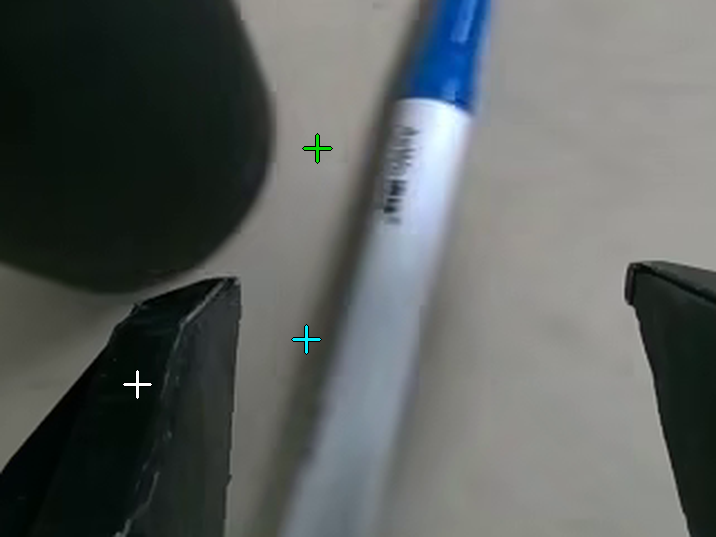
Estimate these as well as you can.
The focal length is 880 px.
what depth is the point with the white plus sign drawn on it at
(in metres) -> 0.076 m
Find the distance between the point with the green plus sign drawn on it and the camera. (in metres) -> 0.168 m
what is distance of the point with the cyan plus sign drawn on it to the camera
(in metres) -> 0.160 m
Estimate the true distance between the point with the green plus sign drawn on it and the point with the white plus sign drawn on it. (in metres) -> 0.098 m
